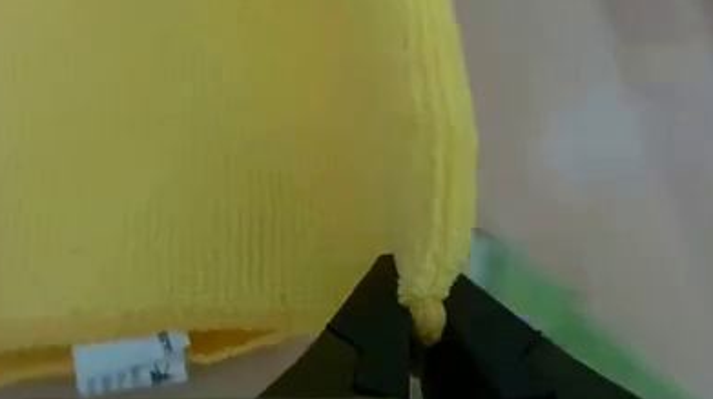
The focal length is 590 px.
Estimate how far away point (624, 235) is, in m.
0.17
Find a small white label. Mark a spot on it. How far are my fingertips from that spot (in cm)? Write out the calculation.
Where the fingertips would meet: pixel (413, 286), depth: about 11.0 cm
Small white label: pixel (124, 365), depth: about 12.3 cm
Forward = object depth - fingertip depth = 12.3 - 11.0 = 1.3 cm
Right of the fingertips: about -5.9 cm
Down from the fingertips: about 1.9 cm
Straight-line distance = sqrt(forward^2 + right^2 + down^2) = sqrt(1.3^2 + (-5.9)^2 + 1.9^2) = 6.3 cm
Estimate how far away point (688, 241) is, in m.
0.18
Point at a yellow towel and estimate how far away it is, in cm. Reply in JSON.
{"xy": [124, 128], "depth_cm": 13.7}
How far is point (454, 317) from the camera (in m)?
0.08
